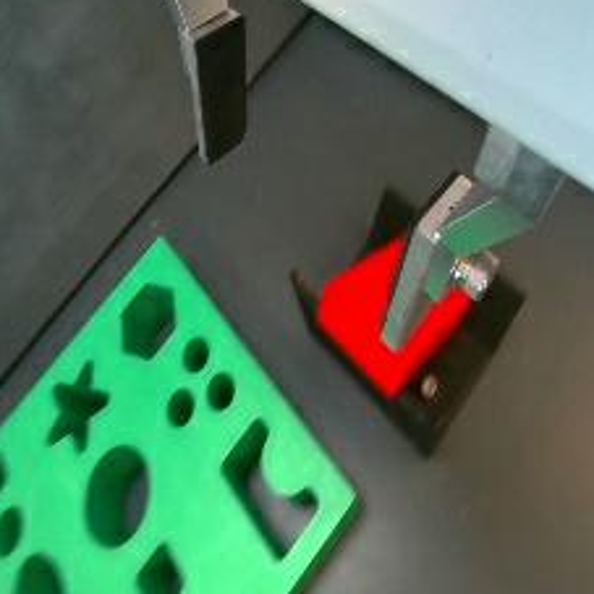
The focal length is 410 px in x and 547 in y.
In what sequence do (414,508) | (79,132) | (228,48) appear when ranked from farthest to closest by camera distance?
1. (79,132)
2. (414,508)
3. (228,48)

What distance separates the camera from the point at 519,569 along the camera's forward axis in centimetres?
26.5

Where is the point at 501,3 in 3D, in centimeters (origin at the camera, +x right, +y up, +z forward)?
(3.0, 3.3, 6.3)

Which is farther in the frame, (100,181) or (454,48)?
(100,181)

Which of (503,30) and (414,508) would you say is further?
(414,508)

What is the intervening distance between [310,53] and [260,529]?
37.7 cm

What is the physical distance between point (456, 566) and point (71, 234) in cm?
40.2

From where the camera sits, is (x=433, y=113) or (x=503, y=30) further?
(x=433, y=113)

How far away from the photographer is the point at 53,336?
40.4cm

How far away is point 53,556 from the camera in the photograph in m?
0.276

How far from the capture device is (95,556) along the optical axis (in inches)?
10.65

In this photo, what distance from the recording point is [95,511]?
0.962 feet

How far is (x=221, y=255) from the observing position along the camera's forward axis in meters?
0.395

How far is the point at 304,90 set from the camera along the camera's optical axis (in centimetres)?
44.5

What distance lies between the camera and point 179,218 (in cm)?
42.1

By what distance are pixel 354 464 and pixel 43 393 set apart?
0.836 ft

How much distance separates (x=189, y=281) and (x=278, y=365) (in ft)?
0.296

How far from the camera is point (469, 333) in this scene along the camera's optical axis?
12.41 inches

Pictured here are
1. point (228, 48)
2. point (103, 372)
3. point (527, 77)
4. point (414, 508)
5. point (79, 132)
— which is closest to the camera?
point (527, 77)

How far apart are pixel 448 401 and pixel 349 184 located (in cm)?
17.5

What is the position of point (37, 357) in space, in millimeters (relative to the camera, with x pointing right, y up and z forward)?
(-263, -46, 399)

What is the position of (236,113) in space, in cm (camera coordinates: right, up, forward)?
(-2.4, 5.4, 16.0)

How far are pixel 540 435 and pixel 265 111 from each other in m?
0.340
